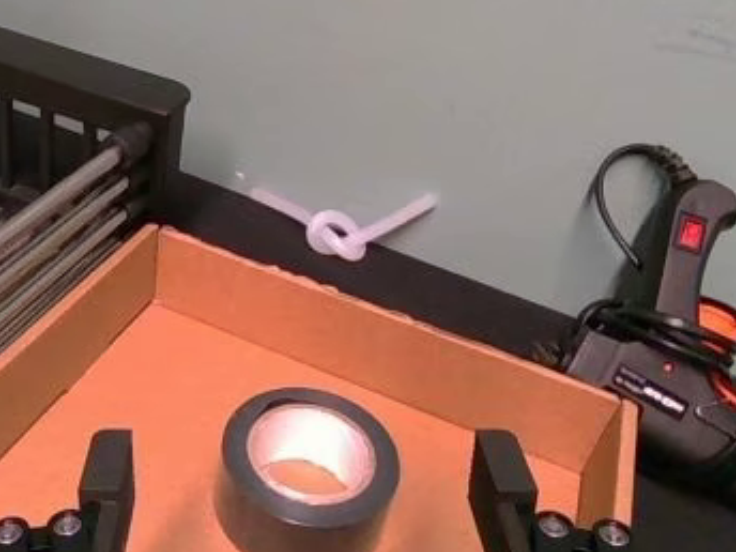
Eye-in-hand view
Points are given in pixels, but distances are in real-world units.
The spot at 726,546 lies at a distance from the spot at 279,362 of about 18 centimeters.
Seen from the camera, the spot at 304,200 lies at a depth of 46 centimeters.
As the crow flies, the spot at 612,491 to the spot at 219,298 is 17 centimeters.
